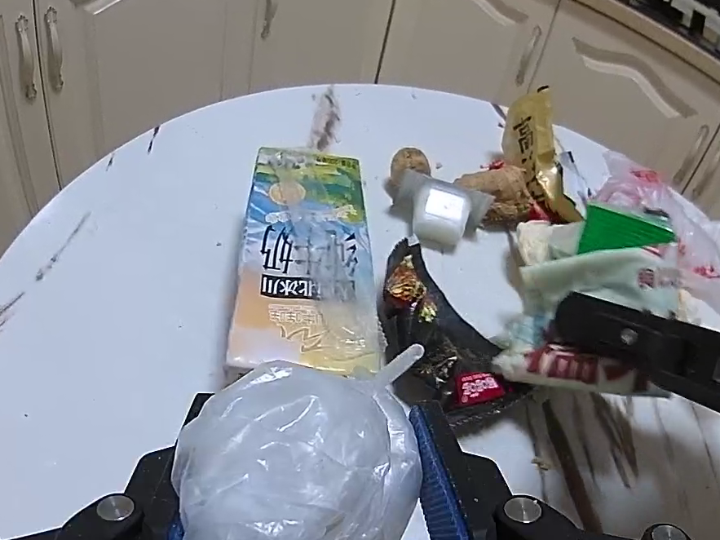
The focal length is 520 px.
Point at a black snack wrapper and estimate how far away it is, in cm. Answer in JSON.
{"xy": [456, 374], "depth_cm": 19.5}
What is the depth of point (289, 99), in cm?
39.3
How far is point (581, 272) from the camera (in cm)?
18.7
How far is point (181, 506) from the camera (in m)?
0.09
